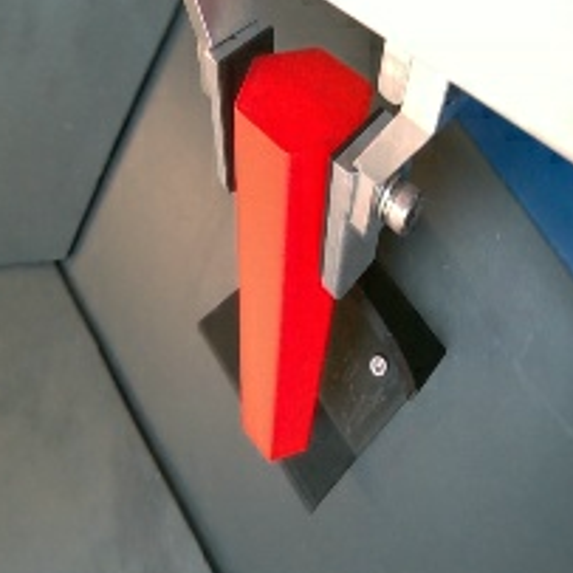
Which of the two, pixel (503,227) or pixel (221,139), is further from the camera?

pixel (503,227)

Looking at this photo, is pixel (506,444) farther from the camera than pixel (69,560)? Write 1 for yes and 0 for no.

0

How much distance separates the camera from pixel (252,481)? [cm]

33.5

